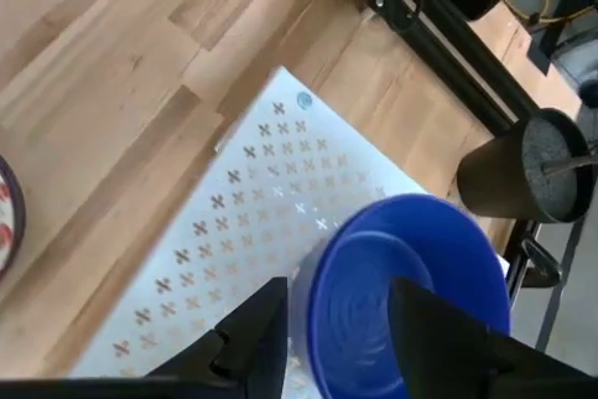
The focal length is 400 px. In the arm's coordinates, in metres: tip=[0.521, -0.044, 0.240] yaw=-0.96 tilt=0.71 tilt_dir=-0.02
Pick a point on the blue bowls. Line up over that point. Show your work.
Blue bowls: pixel (372, 288)
Where the gripper would land: (229, 297)
Gap right in the picture ≈ 0.081 m
Gap up in the picture ≈ 0.006 m
Picture right, in the arm's axes = (cos(yaw), sin(yaw)) = (cos(-0.96), sin(-0.96)) = (0.574, -0.819)
Picture up, in the arm's axes = (-sin(yaw), cos(yaw)) = (0.819, 0.574)
Move = gap right × picture right + gap up × picture up = 0.081 × (0.574, -0.819) + 0.006 × (0.819, 0.574) = (0.051, -0.063) m
Goal = tip + move = (0.521, -0.044) + (0.051, -0.063) = (0.572, -0.107) m
Length of the move = √(0.051² + (-0.063)²) = 0.081 m
Lined up before the move (within 0.02 m)? 0.081 ≥ 0.02, so no
